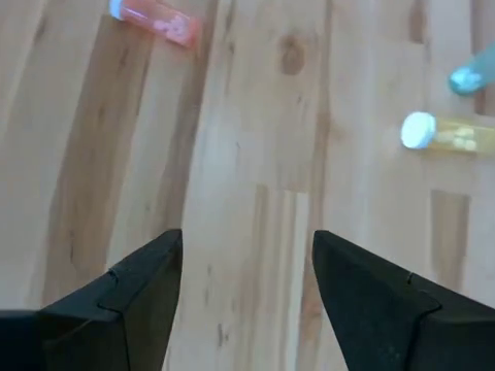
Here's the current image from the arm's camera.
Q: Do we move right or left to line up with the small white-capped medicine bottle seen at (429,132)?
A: Right.
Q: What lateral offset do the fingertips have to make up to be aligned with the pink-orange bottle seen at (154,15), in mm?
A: Left 64 millimeters.
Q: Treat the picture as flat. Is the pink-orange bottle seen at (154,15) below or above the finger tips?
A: Above.
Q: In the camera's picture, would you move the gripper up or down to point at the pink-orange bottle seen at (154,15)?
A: Up.
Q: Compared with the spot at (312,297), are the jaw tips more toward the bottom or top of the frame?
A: Top.
